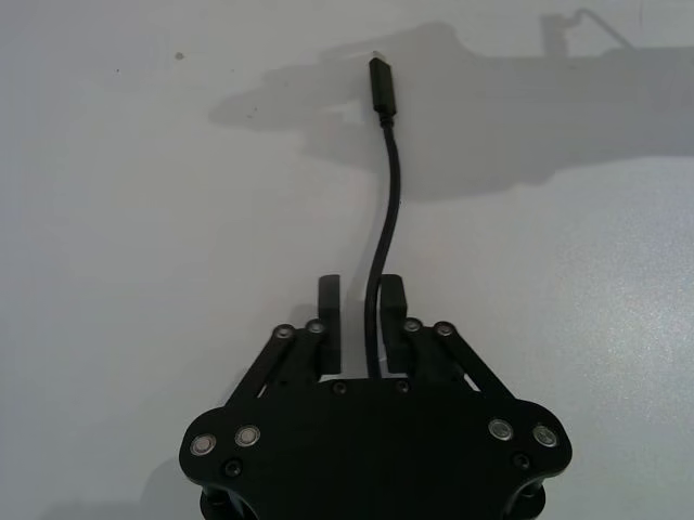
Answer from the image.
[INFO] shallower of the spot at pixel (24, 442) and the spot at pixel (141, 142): the spot at pixel (24, 442)
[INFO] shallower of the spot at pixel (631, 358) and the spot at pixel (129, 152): the spot at pixel (631, 358)
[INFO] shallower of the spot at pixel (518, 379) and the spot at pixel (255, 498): the spot at pixel (255, 498)
